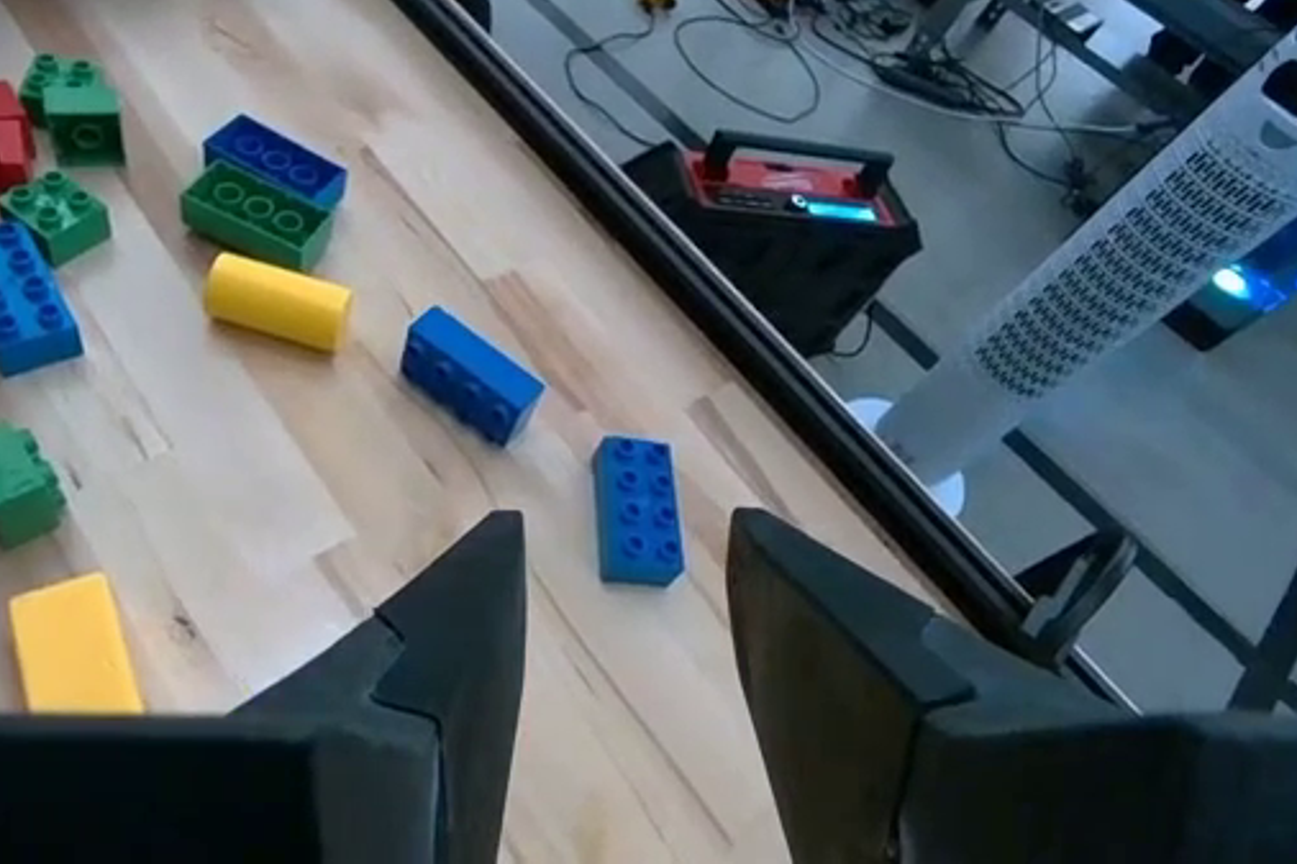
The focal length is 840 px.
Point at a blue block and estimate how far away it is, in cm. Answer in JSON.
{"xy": [454, 362], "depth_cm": 36.9}
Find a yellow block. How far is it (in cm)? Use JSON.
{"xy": [65, 621], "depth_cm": 26.6}
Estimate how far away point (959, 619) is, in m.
0.407
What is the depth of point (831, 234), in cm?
142.4
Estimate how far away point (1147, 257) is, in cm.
112.9
